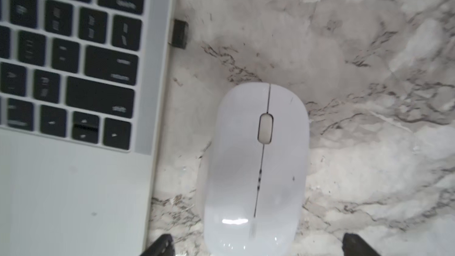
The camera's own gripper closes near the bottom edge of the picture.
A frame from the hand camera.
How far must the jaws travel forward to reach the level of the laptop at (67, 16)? About 6.6 centimetres along the axis.
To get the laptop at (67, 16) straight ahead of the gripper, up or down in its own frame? For pointing at the laptop at (67, 16), the required vertical shift in gripper coordinates is up.
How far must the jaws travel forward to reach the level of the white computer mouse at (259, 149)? About 3.5 centimetres along the axis.
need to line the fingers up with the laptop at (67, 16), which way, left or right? Looks like left.
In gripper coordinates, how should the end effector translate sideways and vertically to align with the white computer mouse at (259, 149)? Move 0.2 centimetres to the right and 2.9 centimetres up.
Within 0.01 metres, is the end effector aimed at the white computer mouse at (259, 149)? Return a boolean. False
